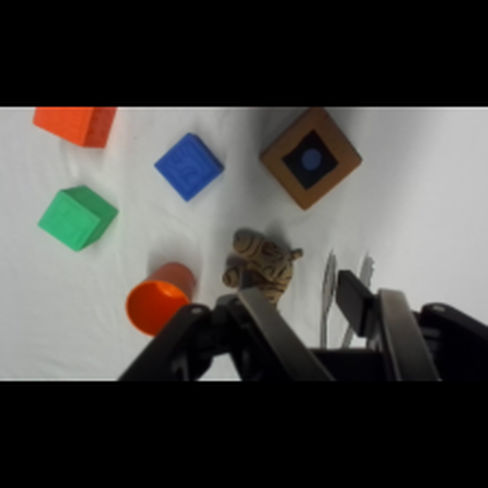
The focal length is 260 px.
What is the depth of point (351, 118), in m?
0.33
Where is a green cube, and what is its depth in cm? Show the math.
Position in the image: (79, 216)
Endpoints: (63, 240), (93, 195)
Apparent size = sqrt((93 - 63)^2 + (240 - 195)^2) = 54 px
True size ≈ 6.8 cm
Depth = focal length * true size / apparent size = 260 * 6.8 / 54 = 32.7 cm
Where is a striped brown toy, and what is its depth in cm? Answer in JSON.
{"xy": [271, 264], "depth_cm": 32.4}
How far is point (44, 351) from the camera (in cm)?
44.3
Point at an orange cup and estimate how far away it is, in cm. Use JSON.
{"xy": [155, 301], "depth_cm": 38.2}
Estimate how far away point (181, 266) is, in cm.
38.6
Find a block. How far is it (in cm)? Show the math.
Position in the image: (310, 157)
Endpoints: (282, 182), (341, 131)
Apparent size = sqrt((341 - 282)^2 + (182 - 131)^2) = 78 px
True size ≈ 8.8 cm
Depth = focal length * true size / apparent size = 260 * 8.8 / 78 = 29.3 cm
